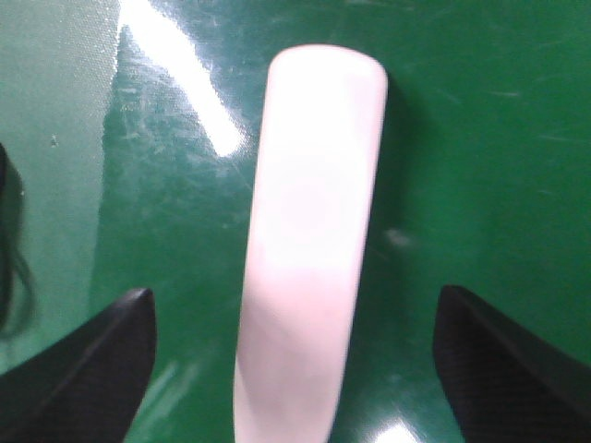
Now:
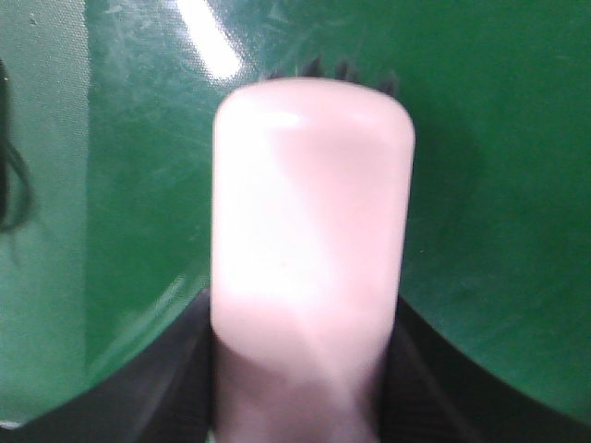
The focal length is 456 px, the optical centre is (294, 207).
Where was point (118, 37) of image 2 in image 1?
[133, 160]
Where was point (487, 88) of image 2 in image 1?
[476, 216]
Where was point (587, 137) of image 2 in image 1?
[575, 265]
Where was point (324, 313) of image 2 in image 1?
out of view
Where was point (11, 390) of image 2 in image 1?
out of view
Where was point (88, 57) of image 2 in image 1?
[103, 176]
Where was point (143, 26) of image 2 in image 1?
[157, 151]
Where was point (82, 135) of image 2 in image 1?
[90, 246]
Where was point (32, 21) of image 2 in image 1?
[54, 143]
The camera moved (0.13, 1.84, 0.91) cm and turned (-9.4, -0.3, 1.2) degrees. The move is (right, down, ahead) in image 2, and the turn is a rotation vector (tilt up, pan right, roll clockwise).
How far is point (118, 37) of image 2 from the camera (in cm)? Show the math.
In image 1: (133, 160)
Lens distortion: small
Without the rotation = (133, 160) rotated by (9.4, 0.3, -1.2) degrees = (129, 86)
Shift in y = 86 - 37 = 49 px
Pixels from centre = 86 - 207 = -121 px
Depth = (focal length · move down - pixels from centre · move ahead) / shift = (456 · 1.84 - (-121) · 0.91) / 49 = (839.04 - (-110.11)) / 49 = 949.15 / 49 = 19.4 cm
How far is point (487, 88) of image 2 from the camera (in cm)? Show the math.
In image 1: (476, 216)
Lens distortion: small
Without the rotation = (476, 216) rotated by (9.4, 0.3, -1.2) degrees = (480, 137)
Shift in y = 137 - 88 = 49 px
Pixels from centre = 137 - 207 = -70 px
Depth = (focal length · move down - pixels from centre · move ahead) / shift = (456 · 1.84 - (-70) · 0.91) / 49 = (839.04 - (-63.7)) / 49 = 902.74 / 49 = 18.4 cm
